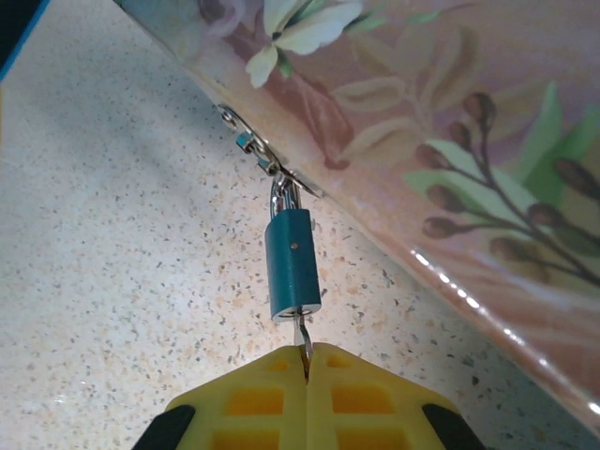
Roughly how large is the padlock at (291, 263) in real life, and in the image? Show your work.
True size ≈ 3.6 cm
Edges: (284, 175), (296, 317)
Size in the image = √((296 − 284)² + (317 − 175)²) = 143 px
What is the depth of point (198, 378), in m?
0.166
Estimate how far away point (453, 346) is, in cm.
11.6
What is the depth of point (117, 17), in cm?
33.3
